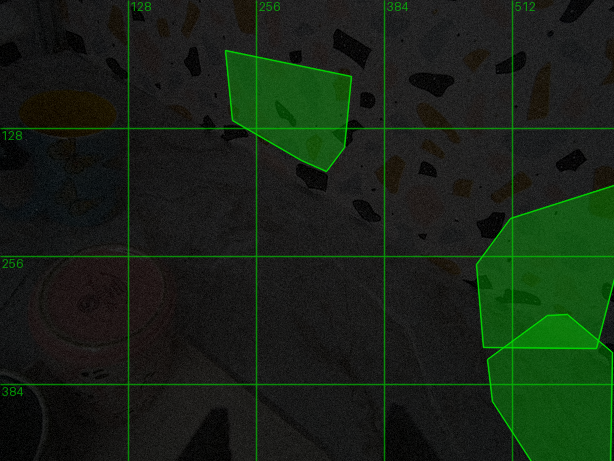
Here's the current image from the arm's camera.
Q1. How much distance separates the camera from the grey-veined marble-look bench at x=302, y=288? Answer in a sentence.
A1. The grey-veined marble-look bench at x=302, y=288 sits 17.3 inches from the camera.

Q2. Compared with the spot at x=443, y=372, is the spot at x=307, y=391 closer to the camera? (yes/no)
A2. Yes

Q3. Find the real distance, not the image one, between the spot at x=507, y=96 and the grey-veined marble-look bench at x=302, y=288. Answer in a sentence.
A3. The segment joining the spot at x=507, y=96 and the grey-veined marble-look bench at x=302, y=288 has a length of 12.4 inches.

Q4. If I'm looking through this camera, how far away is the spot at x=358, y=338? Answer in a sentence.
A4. From where the picture was taken, the spot at x=358, y=338 is about 16.3 inches away.

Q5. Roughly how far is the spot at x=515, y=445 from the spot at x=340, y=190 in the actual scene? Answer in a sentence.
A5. A straight line from the spot at x=515, y=445 to the spot at x=340, y=190 would be 14.5 inches long.

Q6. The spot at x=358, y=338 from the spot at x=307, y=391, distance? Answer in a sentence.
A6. In the real scene, the spot at x=358, y=338 and the spot at x=307, y=391 are separated by 3.4 inches, point to point.

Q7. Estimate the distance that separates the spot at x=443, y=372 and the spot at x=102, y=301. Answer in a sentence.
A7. The Euclidean distance from the spot at x=443, y=372 to the spot at x=102, y=301 measures 14.0 inches.

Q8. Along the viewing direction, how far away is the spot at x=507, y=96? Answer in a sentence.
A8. The depth at the spot at x=507, y=96 is 16.2 inches.

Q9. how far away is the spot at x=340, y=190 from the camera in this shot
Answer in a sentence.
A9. The spot at x=340, y=190 has a depth from the camera of 22.7 inches.

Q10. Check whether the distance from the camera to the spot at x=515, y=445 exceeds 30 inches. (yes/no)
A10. No

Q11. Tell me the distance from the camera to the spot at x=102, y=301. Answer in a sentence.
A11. The depth at the spot at x=102, y=301 is 9.4 inches.

